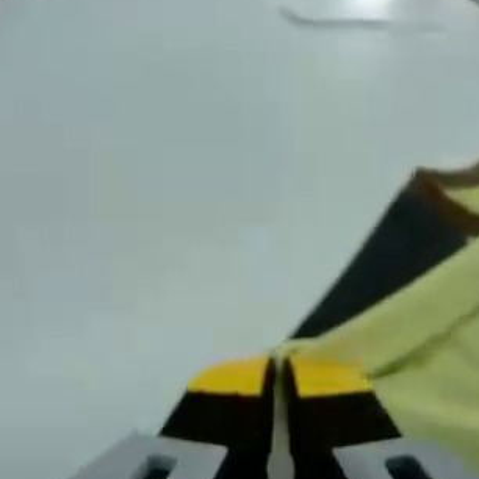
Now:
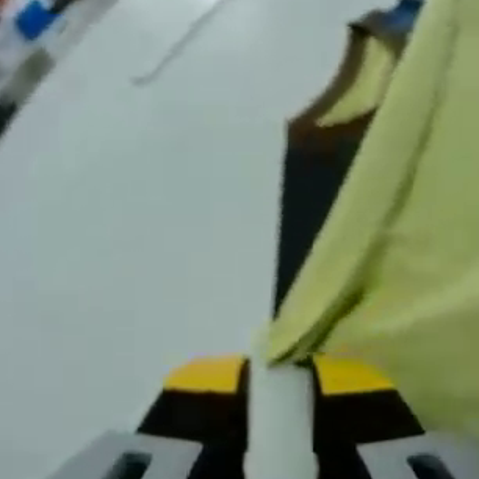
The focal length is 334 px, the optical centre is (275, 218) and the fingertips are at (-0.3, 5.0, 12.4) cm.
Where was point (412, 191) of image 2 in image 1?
out of view
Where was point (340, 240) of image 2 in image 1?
[411, 312]
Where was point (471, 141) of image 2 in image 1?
out of view
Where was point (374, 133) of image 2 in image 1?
out of view
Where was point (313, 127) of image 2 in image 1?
[437, 189]
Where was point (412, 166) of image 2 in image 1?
out of view
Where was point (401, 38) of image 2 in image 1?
out of view
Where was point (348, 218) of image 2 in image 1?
[428, 298]
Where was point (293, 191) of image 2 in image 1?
[386, 232]
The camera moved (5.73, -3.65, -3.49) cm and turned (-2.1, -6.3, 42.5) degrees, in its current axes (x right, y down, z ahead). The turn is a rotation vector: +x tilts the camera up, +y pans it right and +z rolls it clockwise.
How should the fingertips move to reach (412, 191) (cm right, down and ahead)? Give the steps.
In image 1: out of view, so can't triangulate
Depth ≈ 17.2 cm
Right of the camera ≈ 7.5 cm
Down from the camera ≈ -1.5 cm
From the fingertips = (right, down, depth) - fingertips = (7.5, -1.5, 17.2) - (-0.3, 5.0, 12.4) = (7.8, -6.5, 4.8) cm
Would closing now pinch that exact spot? no
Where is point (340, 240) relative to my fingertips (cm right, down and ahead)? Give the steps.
In image 1: (411, 312)
Lens distortion: too large to triangulate
Depth ≈ 16.7 cm
Right of the camera = (x - centre x) × depth / focal length = (340 - 275) × 16.7 / 334 = 3.2 cm
Down from the camera = (y - centre y) × depth / focal length = (240 - 218) × 16.7 / 334 = 1.1 cm
From the fingertips = (right, down, depth) - fingertips = (3.2, 1.1, 16.7) - (-0.3, 5.0, 12.4) = (3.5, -3.9, 4.3) cm
Would closing now pinch that exact spot? no
